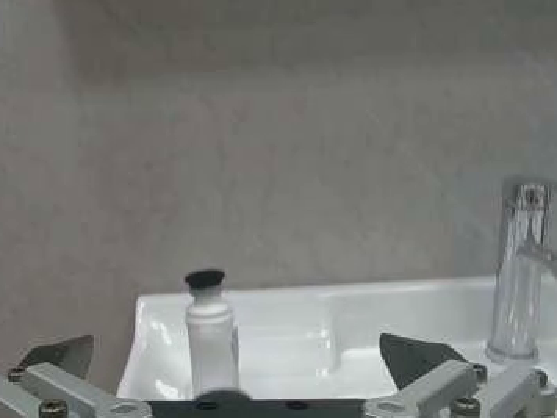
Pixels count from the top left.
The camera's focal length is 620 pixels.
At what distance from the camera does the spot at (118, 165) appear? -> Its depth is about 64.7 centimetres.
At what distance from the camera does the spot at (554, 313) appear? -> Its depth is about 70.2 centimetres.
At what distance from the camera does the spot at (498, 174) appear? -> Its depth is about 69.4 centimetres.
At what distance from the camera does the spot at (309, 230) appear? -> Its depth is about 68.2 centimetres.
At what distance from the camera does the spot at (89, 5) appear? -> Its depth is about 61.4 centimetres.
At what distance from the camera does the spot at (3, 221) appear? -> Its depth is about 64.3 centimetres.
